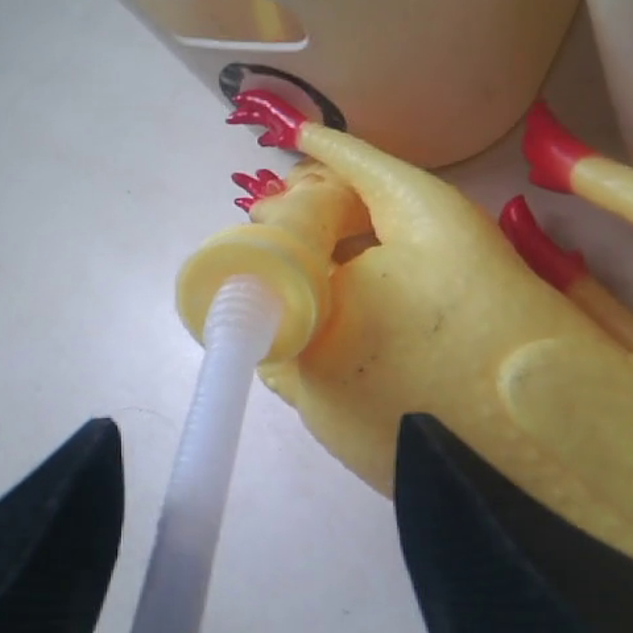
sideways and vertical correction to aim the gripper at the feet at (553,150)? In centimeters, please.
The move is 8.8 cm right and 4.4 cm up.

how much further does the gripper need to advance to be level with the feet at (553,150)
In centimeters, please.
Estimated 9.7 cm.

